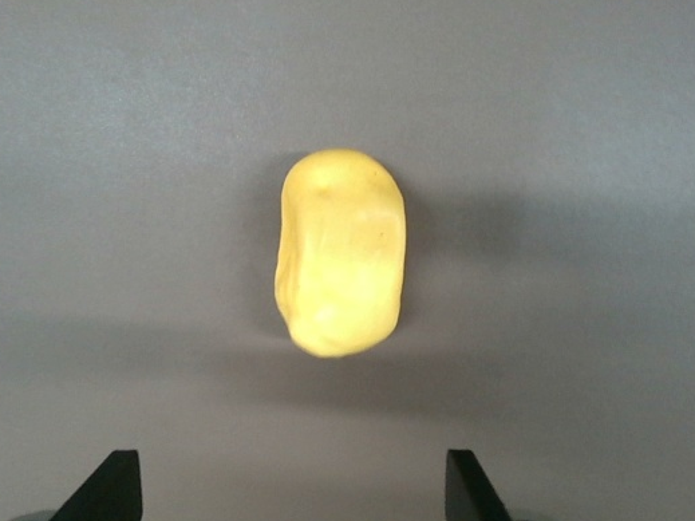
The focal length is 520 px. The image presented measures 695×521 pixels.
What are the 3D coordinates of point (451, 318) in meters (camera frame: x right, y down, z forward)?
(0.051, 0.029, 0.257)

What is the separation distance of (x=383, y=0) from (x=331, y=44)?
0.095 ft

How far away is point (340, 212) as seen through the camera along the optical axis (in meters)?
0.185

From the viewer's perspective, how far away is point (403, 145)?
9.55 inches

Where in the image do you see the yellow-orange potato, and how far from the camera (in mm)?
(342, 253), 185 mm

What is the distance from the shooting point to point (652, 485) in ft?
0.909

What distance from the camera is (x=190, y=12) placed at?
0.230 m

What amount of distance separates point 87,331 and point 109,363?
0.76 inches

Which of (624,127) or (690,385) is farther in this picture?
(690,385)

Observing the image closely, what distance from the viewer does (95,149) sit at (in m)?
0.238

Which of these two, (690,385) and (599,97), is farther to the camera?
(690,385)

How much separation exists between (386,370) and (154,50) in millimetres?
185

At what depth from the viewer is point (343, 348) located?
0.640ft

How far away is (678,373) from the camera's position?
26.7 cm

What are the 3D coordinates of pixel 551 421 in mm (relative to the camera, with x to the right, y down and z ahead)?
(106, 84, 269)

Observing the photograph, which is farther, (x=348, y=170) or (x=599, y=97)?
(x=599, y=97)

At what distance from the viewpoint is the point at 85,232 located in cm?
24.4

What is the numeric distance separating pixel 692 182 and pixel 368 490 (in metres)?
0.220
